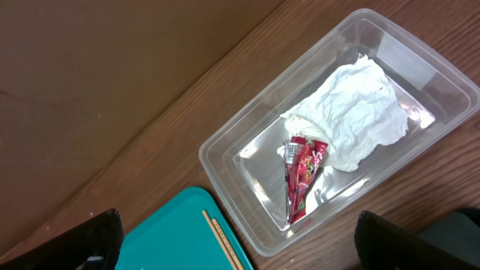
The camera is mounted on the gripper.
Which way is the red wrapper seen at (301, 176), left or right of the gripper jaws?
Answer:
right
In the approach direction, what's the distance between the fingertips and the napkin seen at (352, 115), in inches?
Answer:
about 10.9 in
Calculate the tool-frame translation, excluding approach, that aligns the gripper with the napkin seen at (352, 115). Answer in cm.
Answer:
right by 17.4 cm, then down by 5.7 cm
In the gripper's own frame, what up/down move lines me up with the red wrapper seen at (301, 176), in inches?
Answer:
down by 5.3 in
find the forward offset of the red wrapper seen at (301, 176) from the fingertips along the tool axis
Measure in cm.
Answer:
about 23.1 cm
